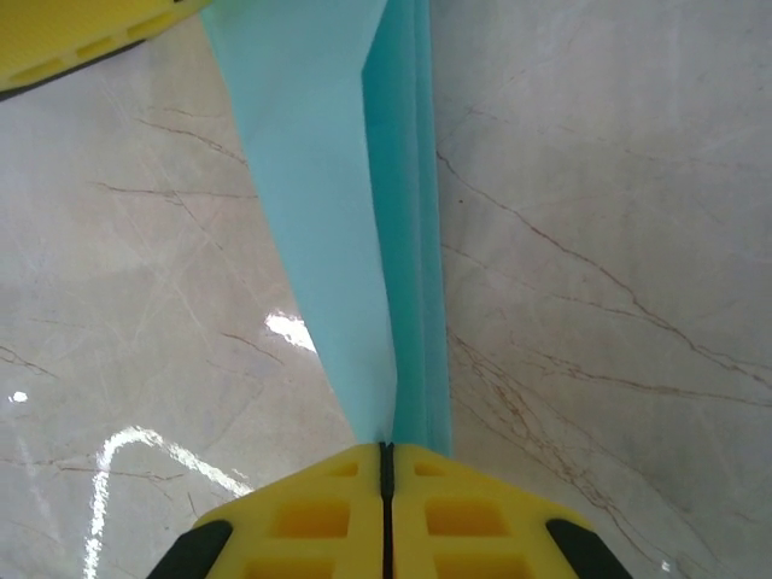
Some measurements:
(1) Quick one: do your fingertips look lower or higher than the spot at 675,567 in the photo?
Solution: Higher
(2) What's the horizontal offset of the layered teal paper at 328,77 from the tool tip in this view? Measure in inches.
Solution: 0.5 inches to the left
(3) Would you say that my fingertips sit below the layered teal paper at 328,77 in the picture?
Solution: Yes
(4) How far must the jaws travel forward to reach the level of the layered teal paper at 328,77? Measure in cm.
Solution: About 3.1 centimetres
